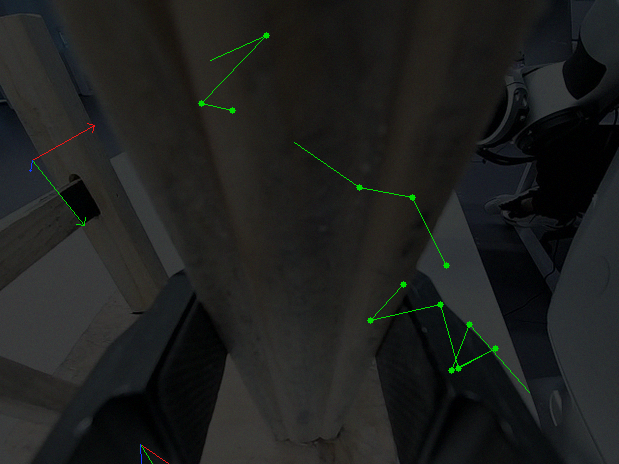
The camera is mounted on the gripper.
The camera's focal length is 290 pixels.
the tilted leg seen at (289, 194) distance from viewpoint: 45 mm
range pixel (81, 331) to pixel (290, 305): 276 mm
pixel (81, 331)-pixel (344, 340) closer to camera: pixel (344, 340)
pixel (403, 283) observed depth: 61 mm
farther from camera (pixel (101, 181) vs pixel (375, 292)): pixel (101, 181)
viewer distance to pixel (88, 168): 187 mm
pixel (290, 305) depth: 62 mm
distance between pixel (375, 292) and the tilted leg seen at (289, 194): 29 mm
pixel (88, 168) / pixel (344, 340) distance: 202 mm
